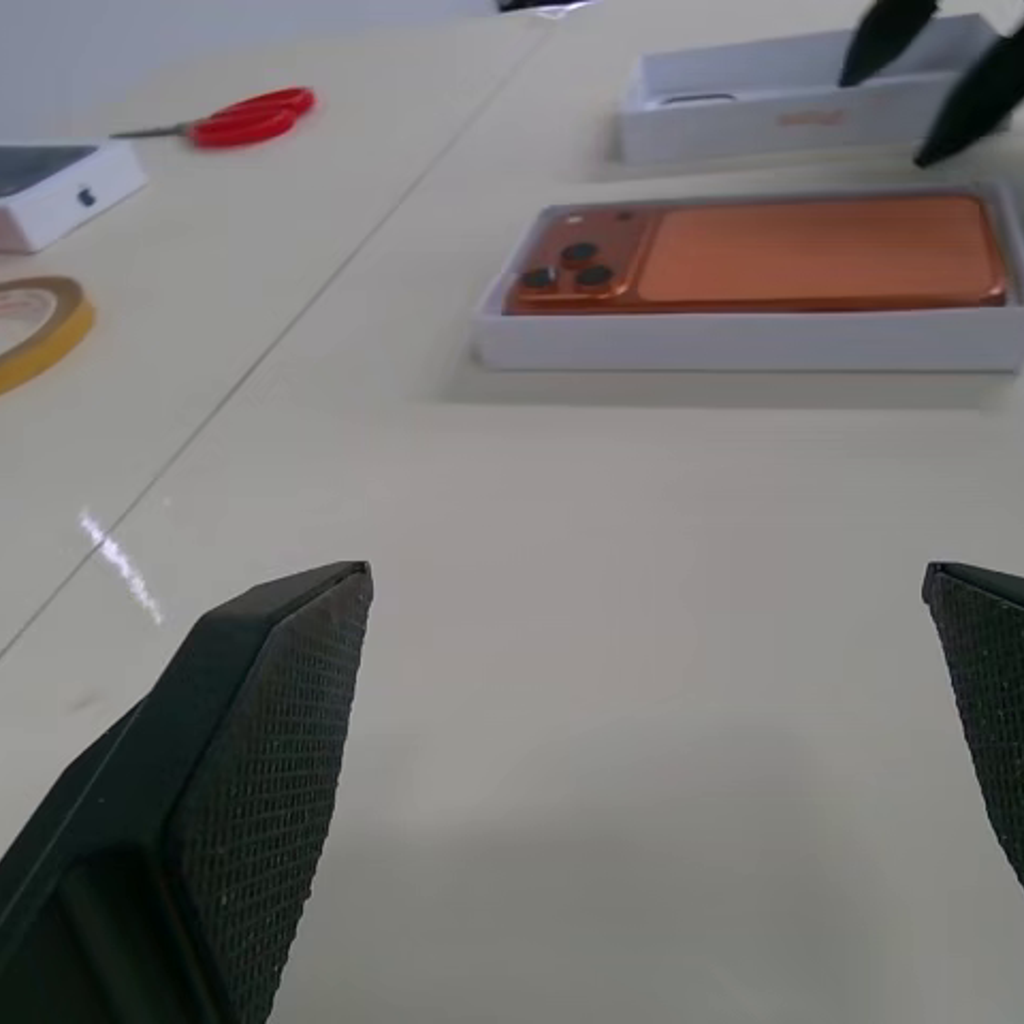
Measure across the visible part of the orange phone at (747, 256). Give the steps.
Actual span ≈ 15.4 cm
Edges: (522, 263), (1000, 250)
Apparent span = √((1000 - 522)² + (263 - 250)²) = 478 px
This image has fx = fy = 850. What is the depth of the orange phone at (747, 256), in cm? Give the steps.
Depth = focal length · actual span / apparent span = 850 · 15.4 / 478 = 27.4 cm
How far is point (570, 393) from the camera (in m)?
0.277
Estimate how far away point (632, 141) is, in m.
0.398
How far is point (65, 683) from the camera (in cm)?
21.8
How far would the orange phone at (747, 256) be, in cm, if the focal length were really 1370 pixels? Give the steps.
Depth = focal length · actual span / apparent span = 1370 · 15.4 / 478 = 44.1 cm
